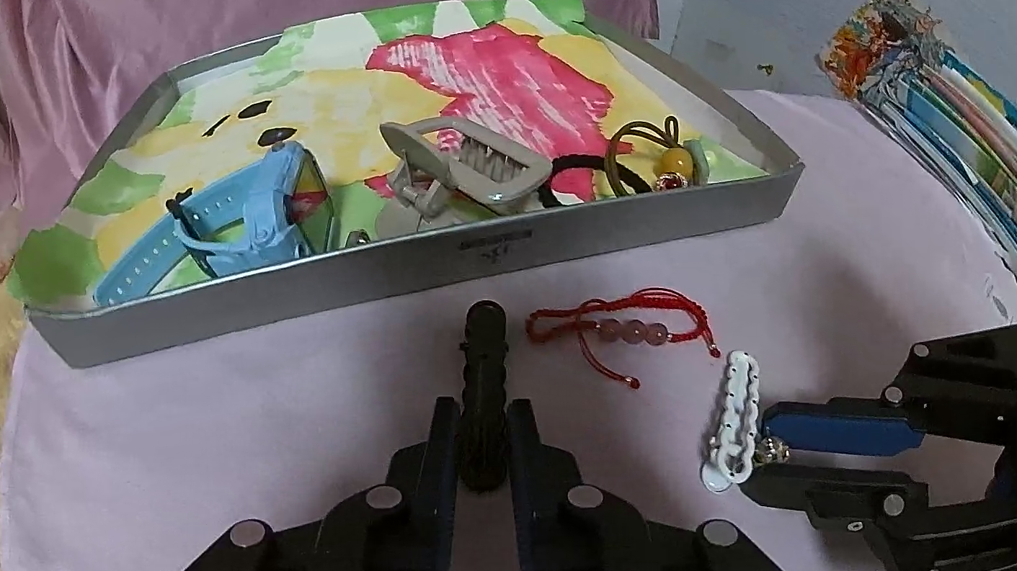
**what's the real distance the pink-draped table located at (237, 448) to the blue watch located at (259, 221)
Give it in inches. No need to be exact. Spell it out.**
Three inches

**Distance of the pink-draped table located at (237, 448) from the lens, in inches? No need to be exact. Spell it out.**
Five inches

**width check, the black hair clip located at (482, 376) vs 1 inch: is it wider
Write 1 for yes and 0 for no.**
0

